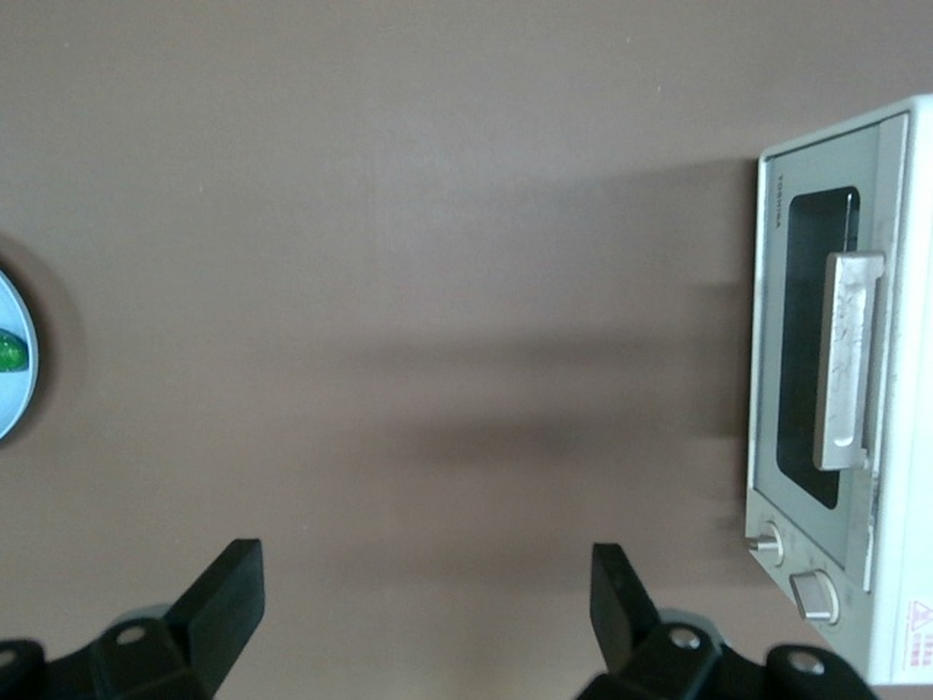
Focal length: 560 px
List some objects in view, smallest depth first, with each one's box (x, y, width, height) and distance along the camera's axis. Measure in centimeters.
1. white microwave oven: [745, 96, 188, 588], 38.0 cm
2. green vegetable: [0, 330, 29, 42], 51.3 cm
3. light blue plate: [0, 273, 39, 165], 53.0 cm

